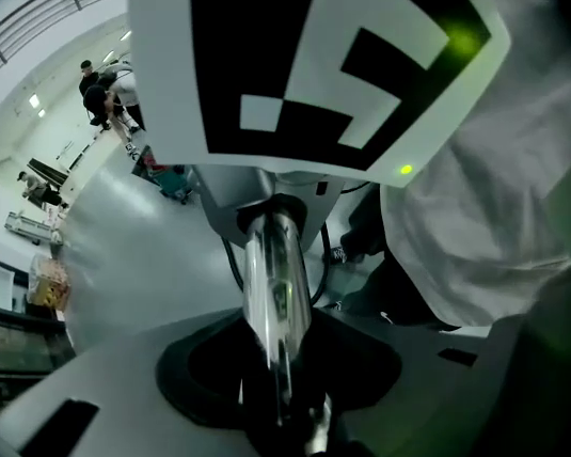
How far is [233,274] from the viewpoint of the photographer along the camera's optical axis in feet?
3.214

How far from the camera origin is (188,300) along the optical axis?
909mm

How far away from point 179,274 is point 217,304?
370mm

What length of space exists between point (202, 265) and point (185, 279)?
0.534 feet

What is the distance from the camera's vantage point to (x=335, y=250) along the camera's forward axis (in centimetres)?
101.8

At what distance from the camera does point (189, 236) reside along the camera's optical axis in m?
1.114

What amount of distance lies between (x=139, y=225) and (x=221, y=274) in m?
1.054

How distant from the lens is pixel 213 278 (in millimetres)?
972

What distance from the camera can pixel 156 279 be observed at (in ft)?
3.199

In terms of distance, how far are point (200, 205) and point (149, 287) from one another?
0.777m

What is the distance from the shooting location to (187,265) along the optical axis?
101.7cm

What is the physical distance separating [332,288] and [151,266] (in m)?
1.361

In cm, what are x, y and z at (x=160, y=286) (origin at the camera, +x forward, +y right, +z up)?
(95.0, -91.4, -43.3)

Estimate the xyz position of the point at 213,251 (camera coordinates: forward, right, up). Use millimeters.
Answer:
(1053, -500, -162)

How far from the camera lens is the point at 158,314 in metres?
0.862

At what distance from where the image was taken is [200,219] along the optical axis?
117.5cm

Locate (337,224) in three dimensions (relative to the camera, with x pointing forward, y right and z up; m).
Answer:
(1.121, 0.373, 0.027)

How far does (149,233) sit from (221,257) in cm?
78.7
